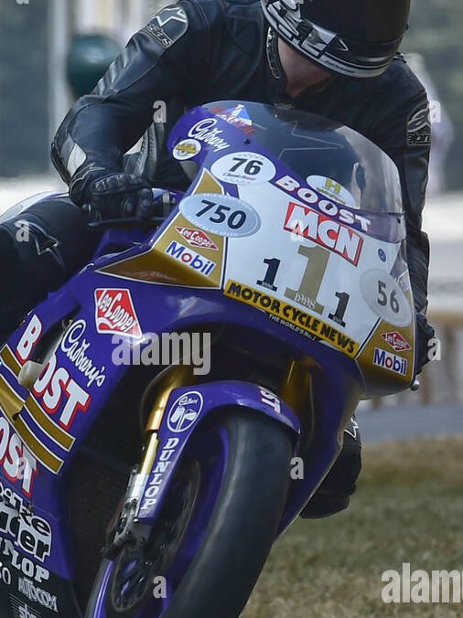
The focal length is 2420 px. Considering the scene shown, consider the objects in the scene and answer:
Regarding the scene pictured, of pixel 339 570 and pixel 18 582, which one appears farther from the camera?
pixel 339 570

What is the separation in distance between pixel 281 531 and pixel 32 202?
0.97 metres

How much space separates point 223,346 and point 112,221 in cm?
38

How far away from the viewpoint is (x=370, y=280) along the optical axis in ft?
16.3

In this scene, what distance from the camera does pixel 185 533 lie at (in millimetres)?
4690

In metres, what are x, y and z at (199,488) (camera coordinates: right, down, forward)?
(-0.06, 0.35, 4.74)

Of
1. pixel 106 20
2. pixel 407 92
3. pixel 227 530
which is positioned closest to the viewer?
pixel 227 530

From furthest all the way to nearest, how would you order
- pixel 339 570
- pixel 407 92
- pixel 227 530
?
pixel 339 570 → pixel 407 92 → pixel 227 530

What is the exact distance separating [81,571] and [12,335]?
0.54 metres

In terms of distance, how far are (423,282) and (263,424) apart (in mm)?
970

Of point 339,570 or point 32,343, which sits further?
point 339,570

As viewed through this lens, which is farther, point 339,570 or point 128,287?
point 339,570

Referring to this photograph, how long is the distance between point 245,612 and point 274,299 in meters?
2.79

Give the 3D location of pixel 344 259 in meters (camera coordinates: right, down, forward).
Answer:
(0.23, -0.10, 4.91)

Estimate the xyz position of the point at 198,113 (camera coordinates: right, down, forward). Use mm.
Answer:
(-72, -418, 5190)

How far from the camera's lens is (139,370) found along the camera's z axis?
498 centimetres

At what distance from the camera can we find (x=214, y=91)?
17.9 feet

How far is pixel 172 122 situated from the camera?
17.8 ft

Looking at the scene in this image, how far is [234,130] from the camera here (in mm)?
5081

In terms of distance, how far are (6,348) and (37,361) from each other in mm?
145

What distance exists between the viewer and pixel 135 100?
5.34 meters

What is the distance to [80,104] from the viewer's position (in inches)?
211

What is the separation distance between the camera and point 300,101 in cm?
539
